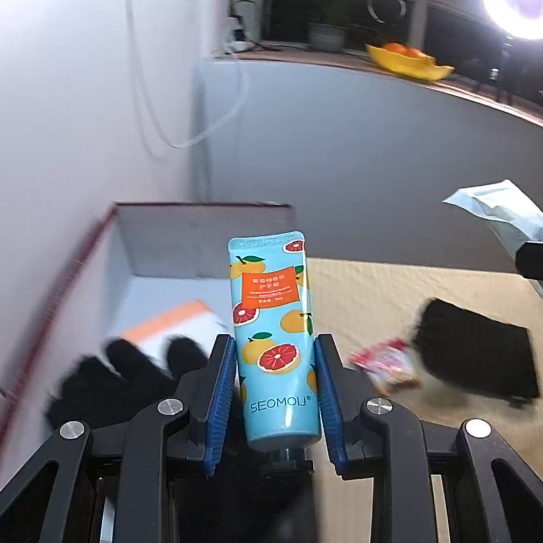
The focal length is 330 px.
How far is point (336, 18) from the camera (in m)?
0.987
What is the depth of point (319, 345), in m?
0.114
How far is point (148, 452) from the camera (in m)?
0.060
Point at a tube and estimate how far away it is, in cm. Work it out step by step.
Position in the image: (272, 331)
Edge pixels: (236, 345), (314, 338)
Apparent span = sqrt((314 - 236)^2 + (345 - 338)^2) = 78 px
True span ≈ 2.9 cm
Distance = focal length * true span / apparent span = 330 * 2.9 / 78 = 12.3 cm
